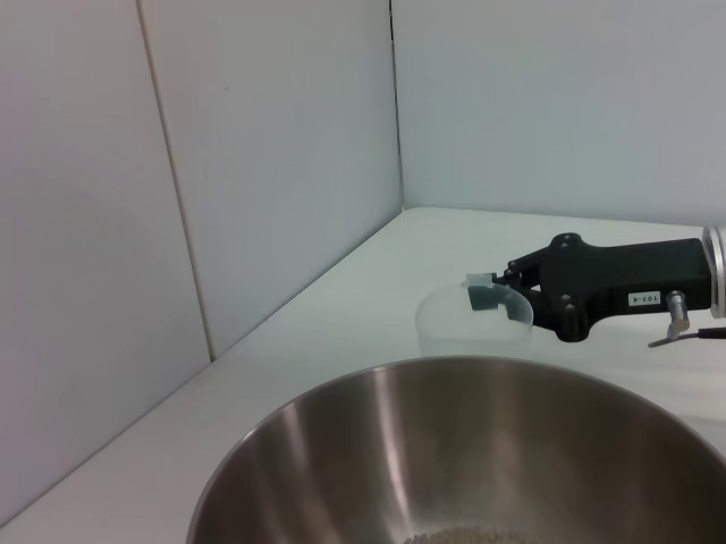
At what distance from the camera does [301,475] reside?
14.04 inches

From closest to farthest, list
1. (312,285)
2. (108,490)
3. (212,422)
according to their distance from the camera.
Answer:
1. (108,490)
2. (212,422)
3. (312,285)

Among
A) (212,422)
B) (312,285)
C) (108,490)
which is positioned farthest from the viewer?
(312,285)

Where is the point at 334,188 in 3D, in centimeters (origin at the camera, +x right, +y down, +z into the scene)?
(-2.2, -9.0, 71.9)

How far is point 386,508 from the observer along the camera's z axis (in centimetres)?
38.2

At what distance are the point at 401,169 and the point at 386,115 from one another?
8.3 centimetres

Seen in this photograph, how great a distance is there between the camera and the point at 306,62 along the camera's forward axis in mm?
642

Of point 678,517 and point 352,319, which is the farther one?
point 352,319

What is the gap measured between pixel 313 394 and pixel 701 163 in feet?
1.787

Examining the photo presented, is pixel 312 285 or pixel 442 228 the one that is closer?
pixel 312 285

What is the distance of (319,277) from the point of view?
717 millimetres

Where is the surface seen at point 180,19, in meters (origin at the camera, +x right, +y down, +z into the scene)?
(-0.123, -0.180, 0.491)

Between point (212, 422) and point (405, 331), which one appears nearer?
point (212, 422)

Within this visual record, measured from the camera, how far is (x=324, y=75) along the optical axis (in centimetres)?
67.2

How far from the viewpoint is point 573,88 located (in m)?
0.736

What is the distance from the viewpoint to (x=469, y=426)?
0.387 meters

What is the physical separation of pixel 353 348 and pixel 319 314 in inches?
2.91

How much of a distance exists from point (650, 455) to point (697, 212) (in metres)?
0.489

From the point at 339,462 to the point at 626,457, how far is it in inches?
5.70

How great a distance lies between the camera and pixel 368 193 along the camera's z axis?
2.596ft

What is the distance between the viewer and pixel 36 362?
1.405 ft

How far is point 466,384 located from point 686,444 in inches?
4.50

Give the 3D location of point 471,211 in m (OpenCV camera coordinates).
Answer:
(0.142, -0.078, 0.846)
